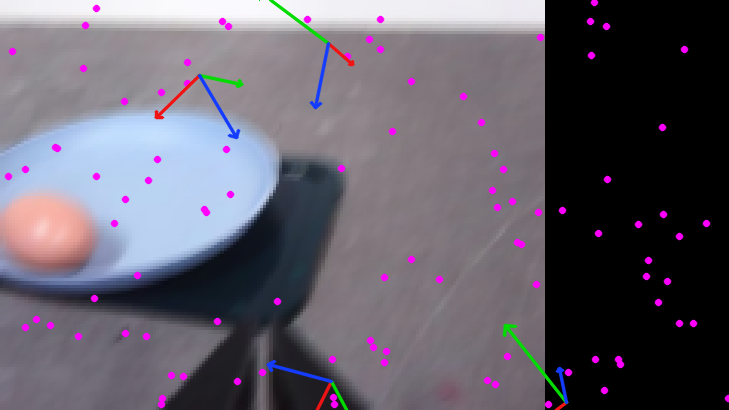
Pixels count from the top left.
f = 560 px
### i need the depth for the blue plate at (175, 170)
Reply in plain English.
406 mm, roughly.

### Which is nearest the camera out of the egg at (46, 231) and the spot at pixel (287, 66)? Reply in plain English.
The egg at (46, 231), it seems.

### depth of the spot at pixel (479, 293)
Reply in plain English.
302 mm, roughly.

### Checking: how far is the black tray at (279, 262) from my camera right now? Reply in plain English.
Around 322 mm.

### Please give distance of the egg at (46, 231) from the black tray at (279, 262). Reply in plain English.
Around 128 mm, point to point.

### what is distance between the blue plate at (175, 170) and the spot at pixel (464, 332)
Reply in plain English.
Just about 225 mm.

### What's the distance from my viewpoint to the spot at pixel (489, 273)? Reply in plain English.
Around 315 mm.

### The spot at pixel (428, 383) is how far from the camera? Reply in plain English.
It's 257 mm away.

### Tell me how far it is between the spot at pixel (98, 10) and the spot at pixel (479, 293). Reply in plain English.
That's roughly 664 mm.

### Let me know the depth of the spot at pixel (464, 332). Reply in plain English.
Looks like 281 mm.

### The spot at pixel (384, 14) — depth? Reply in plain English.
About 695 mm from the camera.

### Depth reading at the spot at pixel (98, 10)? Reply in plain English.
Estimated at 770 mm.

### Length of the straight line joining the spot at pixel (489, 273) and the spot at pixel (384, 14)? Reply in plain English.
Best guess: 468 mm.

